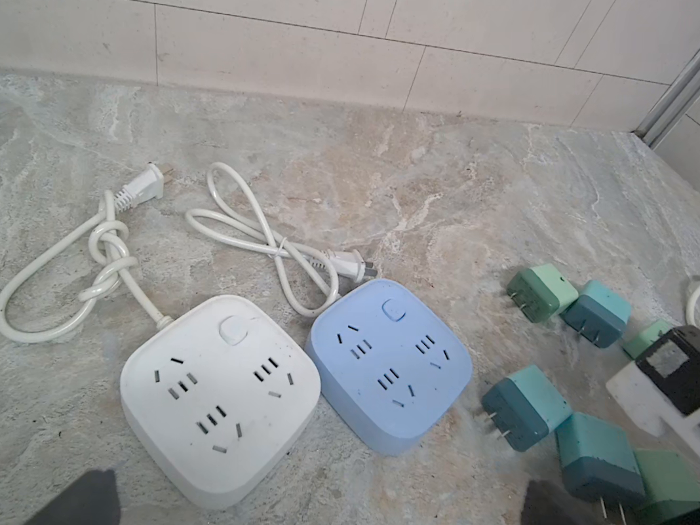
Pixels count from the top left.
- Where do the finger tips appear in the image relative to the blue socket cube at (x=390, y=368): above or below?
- In the image, the finger tips are below the blue socket cube at (x=390, y=368).
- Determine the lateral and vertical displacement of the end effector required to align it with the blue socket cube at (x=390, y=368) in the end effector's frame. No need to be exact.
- In the gripper frame, pointing the fingers straight at the blue socket cube at (x=390, y=368) calls for a shift of 5 centimetres to the right and 11 centimetres down.
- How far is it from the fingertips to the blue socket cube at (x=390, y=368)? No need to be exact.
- Close to 20 centimetres.
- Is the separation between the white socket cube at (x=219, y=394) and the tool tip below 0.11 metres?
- no
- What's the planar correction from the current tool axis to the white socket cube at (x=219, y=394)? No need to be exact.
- Shift 6 centimetres to the left and 10 centimetres down.
